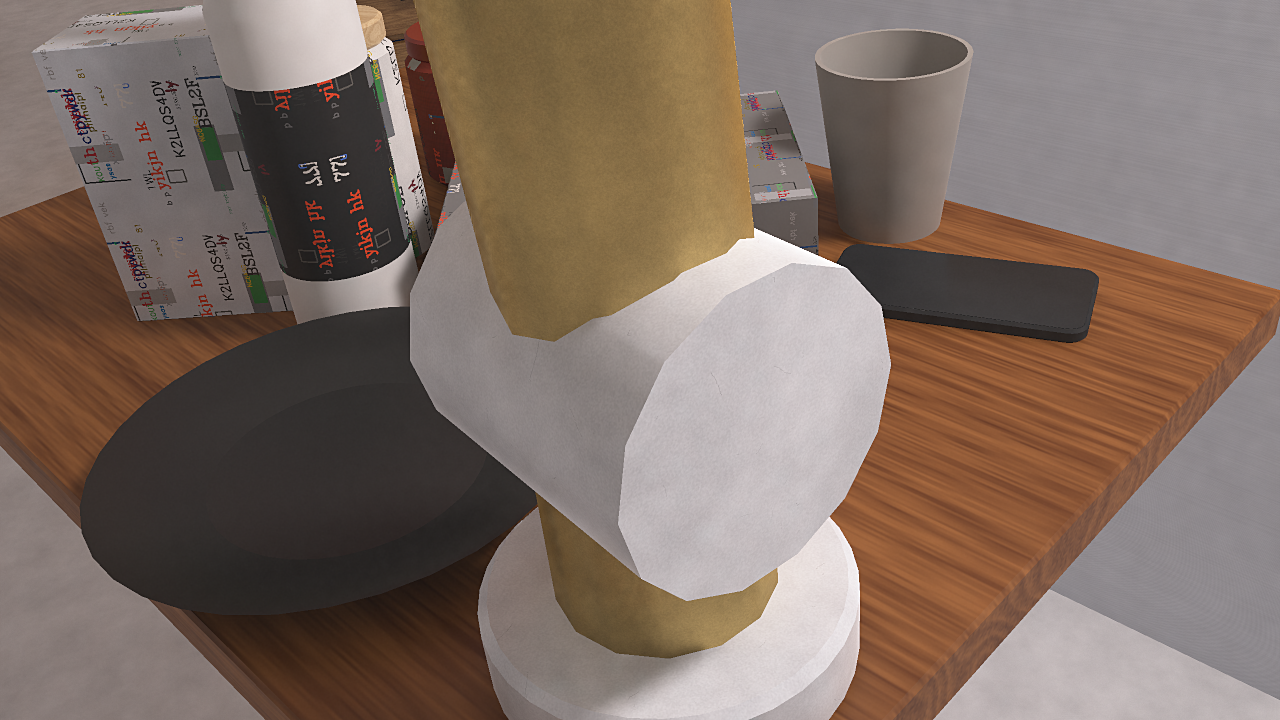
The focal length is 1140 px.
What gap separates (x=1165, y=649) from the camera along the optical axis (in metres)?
1.185

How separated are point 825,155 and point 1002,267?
60.2cm

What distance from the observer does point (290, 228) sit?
61.9 centimetres

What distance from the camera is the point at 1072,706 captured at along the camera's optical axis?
113.7 cm

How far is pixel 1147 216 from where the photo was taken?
0.989 metres

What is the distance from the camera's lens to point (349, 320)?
0.635 meters

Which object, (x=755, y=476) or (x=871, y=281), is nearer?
(x=755, y=476)

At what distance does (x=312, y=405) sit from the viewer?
23.45 inches

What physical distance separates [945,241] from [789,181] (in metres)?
0.115

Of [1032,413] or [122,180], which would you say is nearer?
[1032,413]

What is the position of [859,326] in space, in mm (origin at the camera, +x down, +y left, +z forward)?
(-10, -65, 339)

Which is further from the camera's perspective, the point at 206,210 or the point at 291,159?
the point at 206,210

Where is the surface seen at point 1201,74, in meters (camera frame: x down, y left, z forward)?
(-0.226, -0.445, 0.903)

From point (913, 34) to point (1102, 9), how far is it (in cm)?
33.9

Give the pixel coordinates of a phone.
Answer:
(976,292)

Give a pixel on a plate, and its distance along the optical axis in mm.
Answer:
[294,477], 545 mm

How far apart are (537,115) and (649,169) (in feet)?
0.103

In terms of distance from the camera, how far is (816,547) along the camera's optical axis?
1.396ft

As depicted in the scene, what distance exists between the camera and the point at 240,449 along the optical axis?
0.569 metres
